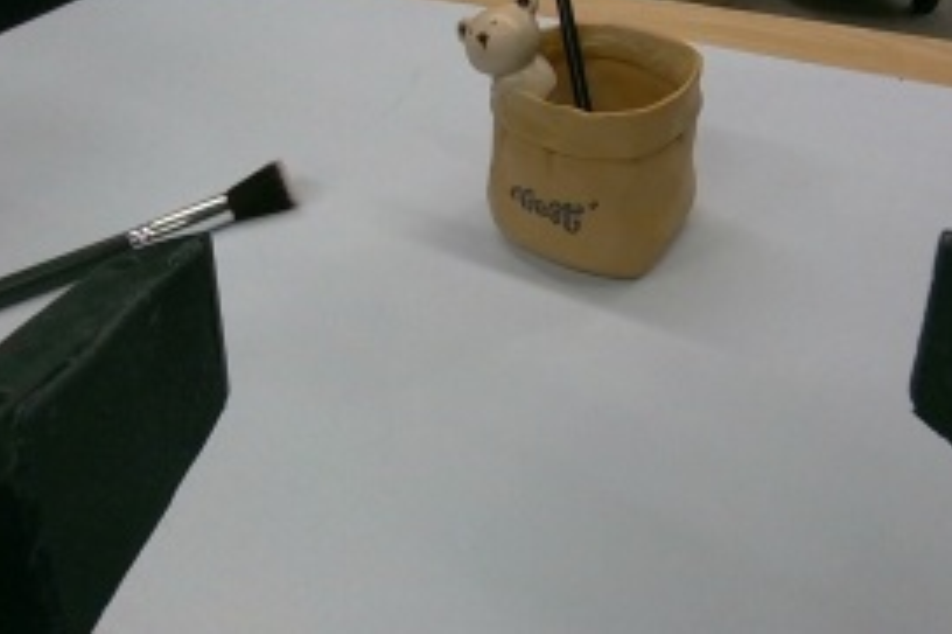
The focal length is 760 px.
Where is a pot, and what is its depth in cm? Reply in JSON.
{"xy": [596, 152], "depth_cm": 26.2}
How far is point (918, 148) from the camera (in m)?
0.35
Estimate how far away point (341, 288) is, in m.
0.31
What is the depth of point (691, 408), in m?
0.25
